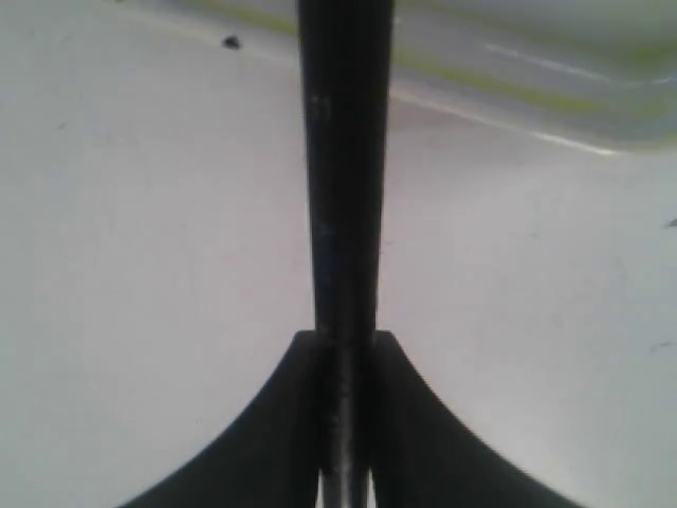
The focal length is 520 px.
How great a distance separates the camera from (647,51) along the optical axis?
119mm

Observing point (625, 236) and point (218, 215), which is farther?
point (218, 215)

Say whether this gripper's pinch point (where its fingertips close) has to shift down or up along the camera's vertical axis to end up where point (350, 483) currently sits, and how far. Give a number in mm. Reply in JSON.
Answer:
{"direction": "down", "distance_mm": 20}

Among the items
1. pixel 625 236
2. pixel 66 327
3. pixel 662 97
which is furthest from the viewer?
pixel 66 327

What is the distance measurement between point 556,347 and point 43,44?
19.5 cm

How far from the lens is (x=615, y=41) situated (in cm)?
12.0

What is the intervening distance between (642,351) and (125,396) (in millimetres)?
230

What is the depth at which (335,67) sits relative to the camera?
0.253 ft

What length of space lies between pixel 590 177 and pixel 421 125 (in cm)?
4.6

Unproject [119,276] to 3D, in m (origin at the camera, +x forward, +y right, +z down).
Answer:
(0.221, -0.092, 0.019)

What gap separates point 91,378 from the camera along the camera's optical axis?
0.266 metres

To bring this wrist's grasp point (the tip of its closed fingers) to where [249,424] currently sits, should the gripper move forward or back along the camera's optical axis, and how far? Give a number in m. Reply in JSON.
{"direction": "back", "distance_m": 0.040}

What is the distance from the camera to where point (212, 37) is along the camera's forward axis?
14.3 cm

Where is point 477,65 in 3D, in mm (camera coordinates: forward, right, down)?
(130, 35, -41)

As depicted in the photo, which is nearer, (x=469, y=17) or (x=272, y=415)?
(x=272, y=415)

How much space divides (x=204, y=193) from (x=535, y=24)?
0.116 meters

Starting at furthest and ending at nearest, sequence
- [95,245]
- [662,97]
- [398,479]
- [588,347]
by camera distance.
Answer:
1. [95,245]
2. [588,347]
3. [662,97]
4. [398,479]

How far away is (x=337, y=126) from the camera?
0.266 feet

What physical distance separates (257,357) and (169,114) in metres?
0.103

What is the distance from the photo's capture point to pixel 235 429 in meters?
0.078

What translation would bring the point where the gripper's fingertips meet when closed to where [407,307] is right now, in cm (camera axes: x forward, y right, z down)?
(5.8, 2.3, -0.6)

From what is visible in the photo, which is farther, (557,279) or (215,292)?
(215,292)

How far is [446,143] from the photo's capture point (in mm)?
146

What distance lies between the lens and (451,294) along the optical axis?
16.9 centimetres

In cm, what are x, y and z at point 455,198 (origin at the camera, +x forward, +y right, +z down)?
(15.3, 3.5, -0.9)

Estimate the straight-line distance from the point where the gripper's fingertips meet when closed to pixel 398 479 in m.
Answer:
0.050

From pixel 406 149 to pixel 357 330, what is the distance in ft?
0.231
